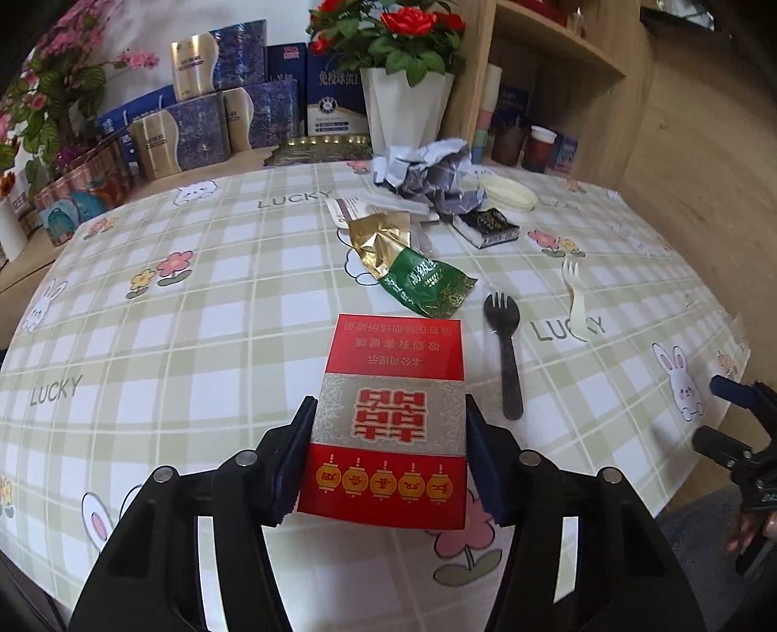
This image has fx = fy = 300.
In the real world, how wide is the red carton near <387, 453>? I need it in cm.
About 5.2 cm.

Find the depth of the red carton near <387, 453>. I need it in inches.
About 3.5 in.

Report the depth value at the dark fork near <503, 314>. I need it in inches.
About 8.7 in.

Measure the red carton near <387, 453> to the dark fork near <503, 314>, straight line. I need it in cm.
About 16.7 cm.

